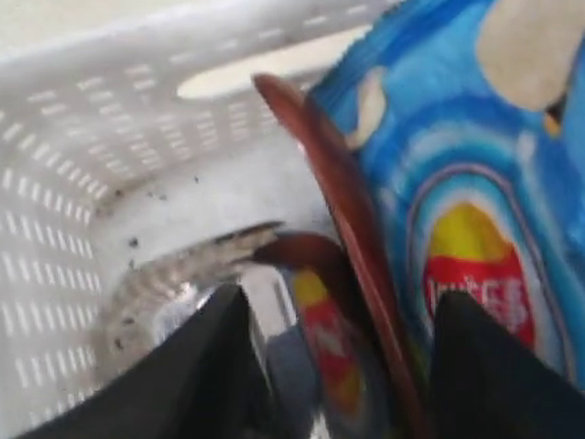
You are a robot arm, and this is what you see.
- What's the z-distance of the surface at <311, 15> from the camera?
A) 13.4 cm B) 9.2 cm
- A) 13.4 cm
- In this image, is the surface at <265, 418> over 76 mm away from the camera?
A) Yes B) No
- A) Yes
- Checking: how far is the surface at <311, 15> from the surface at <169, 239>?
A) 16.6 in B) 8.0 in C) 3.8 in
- C) 3.8 in
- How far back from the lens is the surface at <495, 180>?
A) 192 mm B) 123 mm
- B) 123 mm
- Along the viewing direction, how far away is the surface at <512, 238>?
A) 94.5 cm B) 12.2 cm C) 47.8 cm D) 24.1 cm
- B) 12.2 cm
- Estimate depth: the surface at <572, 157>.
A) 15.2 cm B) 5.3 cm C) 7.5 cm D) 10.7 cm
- D) 10.7 cm
